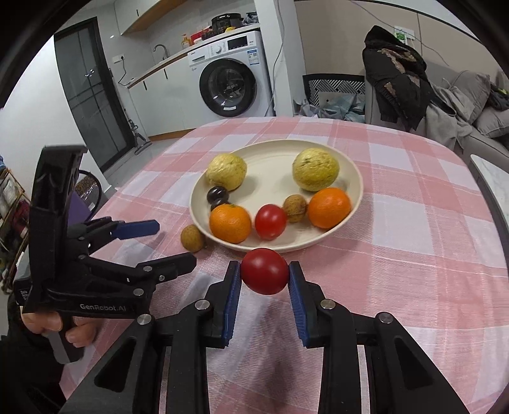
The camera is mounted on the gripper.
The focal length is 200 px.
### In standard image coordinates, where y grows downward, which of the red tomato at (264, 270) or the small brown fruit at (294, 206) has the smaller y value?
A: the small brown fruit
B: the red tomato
A

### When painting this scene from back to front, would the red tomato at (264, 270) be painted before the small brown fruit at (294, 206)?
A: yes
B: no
B

